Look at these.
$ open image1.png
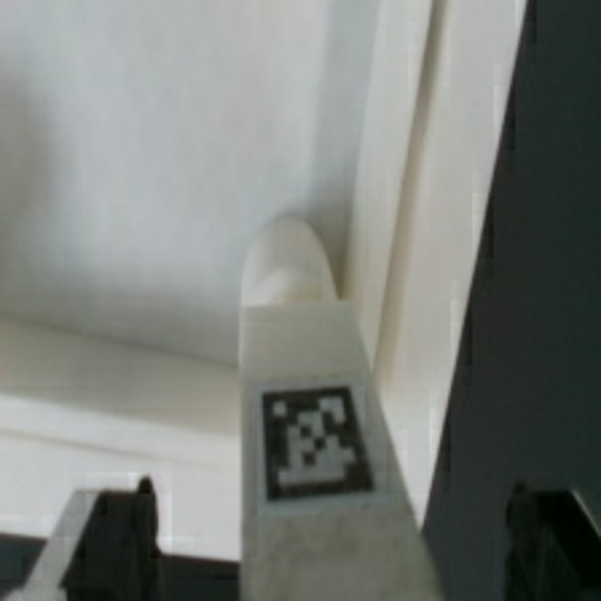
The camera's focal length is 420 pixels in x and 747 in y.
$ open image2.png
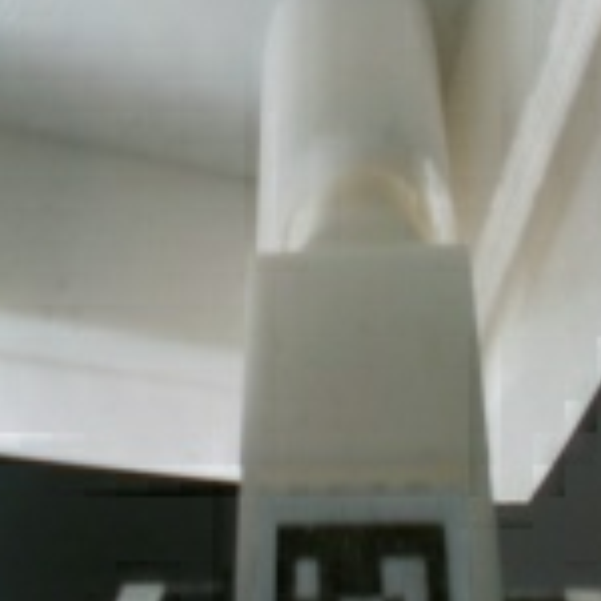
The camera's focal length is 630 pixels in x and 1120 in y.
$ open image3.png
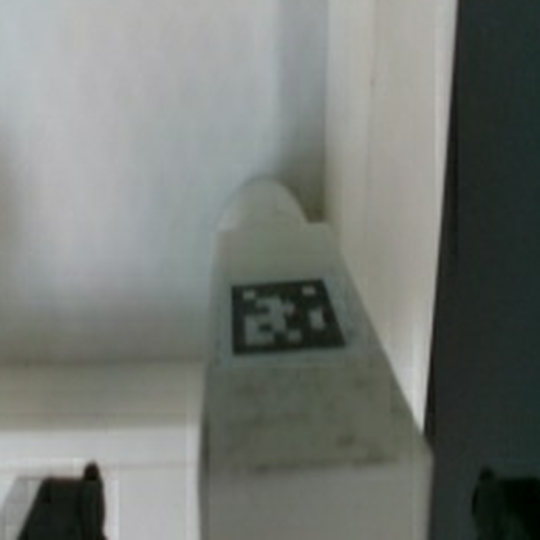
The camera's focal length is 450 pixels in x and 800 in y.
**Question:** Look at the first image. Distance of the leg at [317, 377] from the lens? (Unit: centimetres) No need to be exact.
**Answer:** Roughly 9 cm.

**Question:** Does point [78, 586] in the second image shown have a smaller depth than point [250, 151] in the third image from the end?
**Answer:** Nope.

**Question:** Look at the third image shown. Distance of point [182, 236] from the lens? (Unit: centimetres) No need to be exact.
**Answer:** Roughly 14 cm.

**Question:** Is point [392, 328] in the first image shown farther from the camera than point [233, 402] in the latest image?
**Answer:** Yep.

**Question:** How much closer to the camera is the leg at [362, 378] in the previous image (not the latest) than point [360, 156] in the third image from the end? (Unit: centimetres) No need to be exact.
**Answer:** 7 cm.

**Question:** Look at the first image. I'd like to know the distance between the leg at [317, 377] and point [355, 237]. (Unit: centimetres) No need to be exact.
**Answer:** Roughly 6 cm.

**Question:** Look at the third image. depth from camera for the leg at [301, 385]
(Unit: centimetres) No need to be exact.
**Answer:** Roughly 7 cm.

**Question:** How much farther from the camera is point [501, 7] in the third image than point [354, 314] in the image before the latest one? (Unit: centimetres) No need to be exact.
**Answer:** 7 cm.

